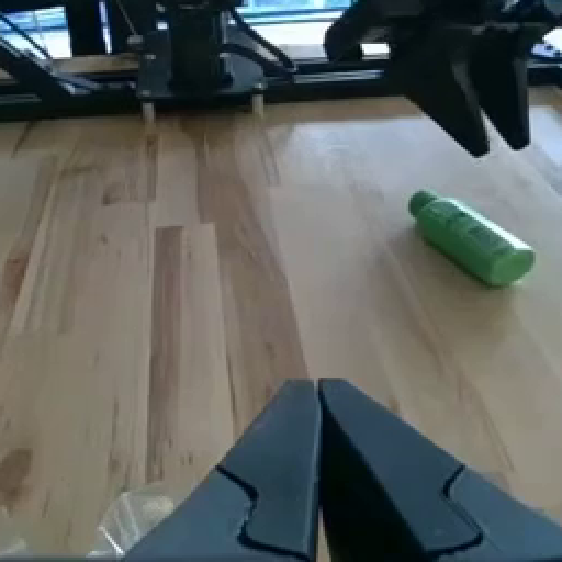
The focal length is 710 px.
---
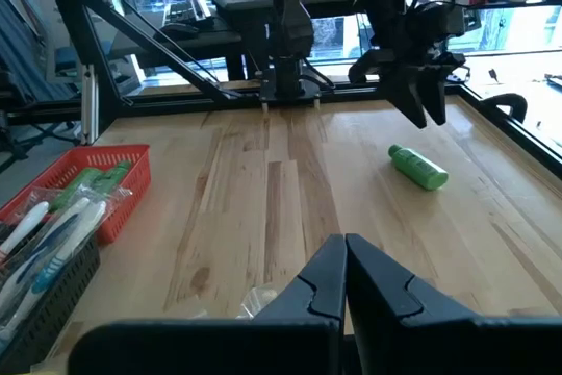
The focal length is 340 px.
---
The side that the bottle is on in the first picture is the right.
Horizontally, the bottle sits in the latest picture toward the right.
